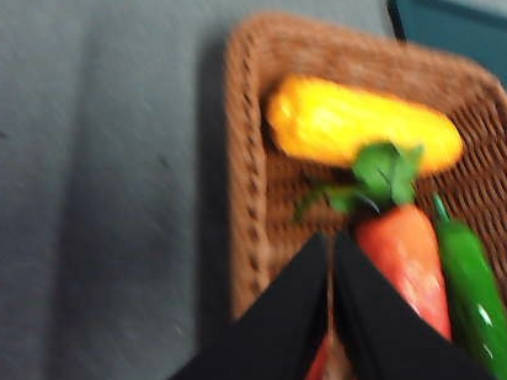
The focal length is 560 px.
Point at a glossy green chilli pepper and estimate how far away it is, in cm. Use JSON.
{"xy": [481, 326], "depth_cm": 29.9}
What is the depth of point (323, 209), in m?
0.318
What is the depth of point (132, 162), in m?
0.290
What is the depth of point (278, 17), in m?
0.302
